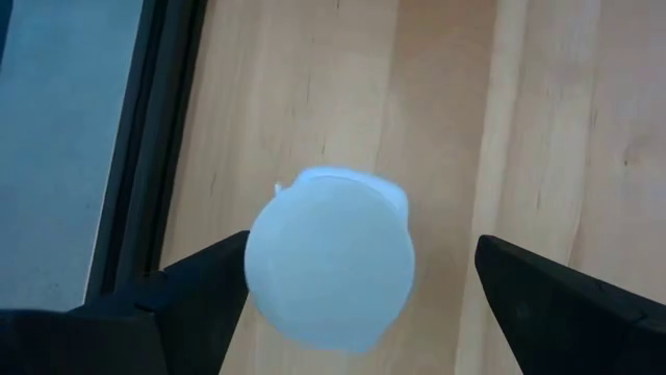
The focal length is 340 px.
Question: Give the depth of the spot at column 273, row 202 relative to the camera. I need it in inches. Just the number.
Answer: 3.0

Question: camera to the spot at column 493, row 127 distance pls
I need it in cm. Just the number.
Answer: 15.4

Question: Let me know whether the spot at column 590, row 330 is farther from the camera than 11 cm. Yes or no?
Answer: No.

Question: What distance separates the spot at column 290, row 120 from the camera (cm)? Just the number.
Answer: 16.3

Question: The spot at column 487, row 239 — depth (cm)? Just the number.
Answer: 10.1

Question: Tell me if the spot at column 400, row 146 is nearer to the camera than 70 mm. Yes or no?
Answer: No.

